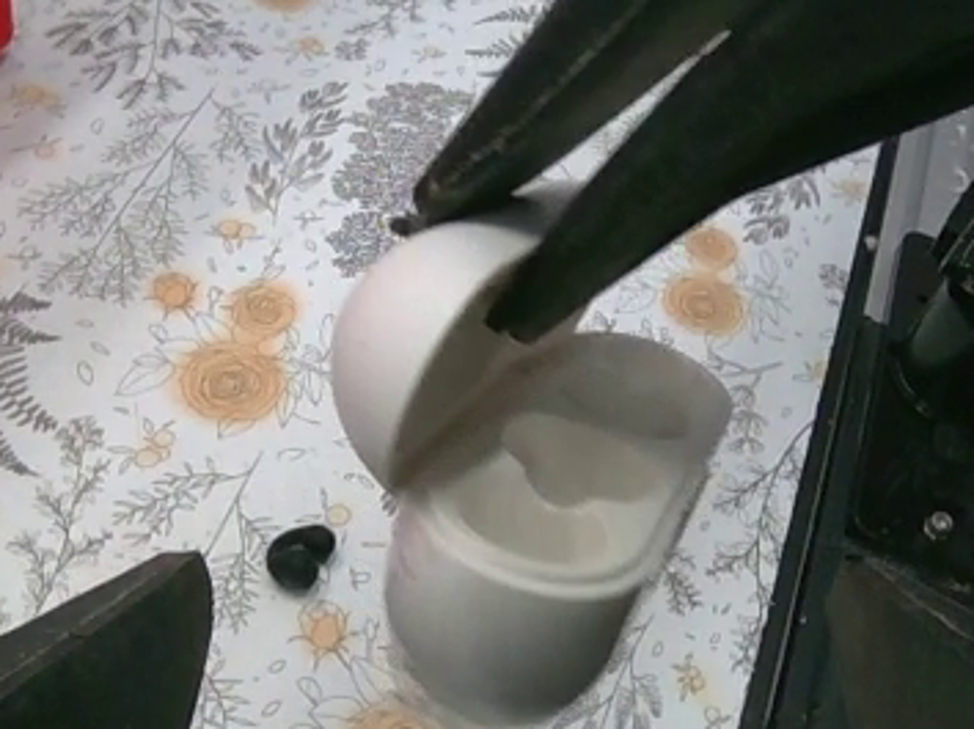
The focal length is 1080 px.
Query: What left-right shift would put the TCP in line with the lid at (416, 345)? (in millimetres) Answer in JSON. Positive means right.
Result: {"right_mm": -9}
